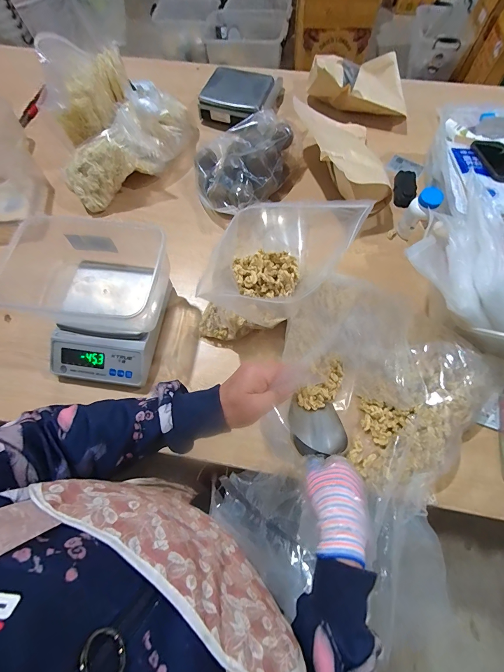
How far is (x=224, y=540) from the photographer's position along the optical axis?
1.009 ft

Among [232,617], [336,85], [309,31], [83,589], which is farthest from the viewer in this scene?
[309,31]

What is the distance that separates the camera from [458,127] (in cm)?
71.1

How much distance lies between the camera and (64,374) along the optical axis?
0.587 m

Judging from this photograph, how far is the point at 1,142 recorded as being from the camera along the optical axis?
0.722 m

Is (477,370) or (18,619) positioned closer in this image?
(18,619)

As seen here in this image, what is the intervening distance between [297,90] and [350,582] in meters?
1.222

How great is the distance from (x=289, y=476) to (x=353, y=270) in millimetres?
486

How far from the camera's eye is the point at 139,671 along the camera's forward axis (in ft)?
0.527

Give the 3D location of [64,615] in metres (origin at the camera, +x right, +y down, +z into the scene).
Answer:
(-0.100, 0.148, 0.157)

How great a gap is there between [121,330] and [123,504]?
383 millimetres

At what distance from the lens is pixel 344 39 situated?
5.551 ft

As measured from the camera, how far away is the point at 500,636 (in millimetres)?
1001

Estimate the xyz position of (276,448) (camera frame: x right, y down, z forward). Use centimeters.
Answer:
(4.4, 20.5, 54.0)

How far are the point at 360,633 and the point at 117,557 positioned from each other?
0.247 m

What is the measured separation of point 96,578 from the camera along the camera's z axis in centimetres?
18.0

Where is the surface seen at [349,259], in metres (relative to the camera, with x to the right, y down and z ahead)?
(0.233, -0.184, 0.709)

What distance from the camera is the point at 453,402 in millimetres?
528

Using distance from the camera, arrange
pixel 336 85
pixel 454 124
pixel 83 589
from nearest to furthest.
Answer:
pixel 83 589
pixel 454 124
pixel 336 85

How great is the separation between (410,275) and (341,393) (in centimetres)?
33.9

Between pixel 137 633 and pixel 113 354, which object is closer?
pixel 137 633

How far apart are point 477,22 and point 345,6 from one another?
86.2 centimetres

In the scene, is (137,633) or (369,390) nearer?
(137,633)
